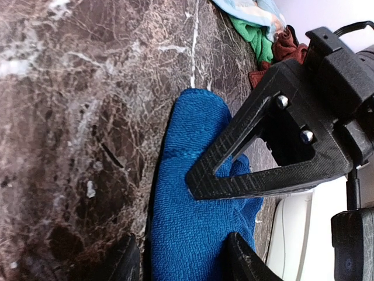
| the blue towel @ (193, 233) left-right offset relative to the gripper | Right 5 millimeters. |
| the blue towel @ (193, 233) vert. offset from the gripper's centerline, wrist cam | Up 9 millimeters. |
